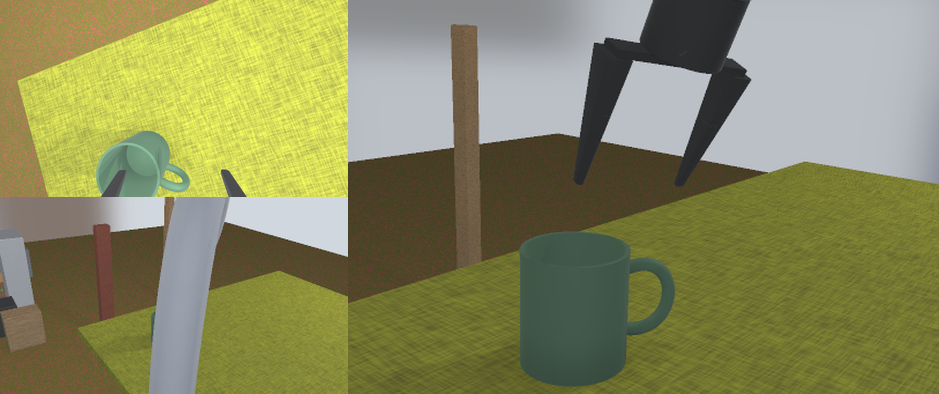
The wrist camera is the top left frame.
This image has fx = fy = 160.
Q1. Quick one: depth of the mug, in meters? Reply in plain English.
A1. Close to 0.263 m.

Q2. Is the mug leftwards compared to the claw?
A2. yes

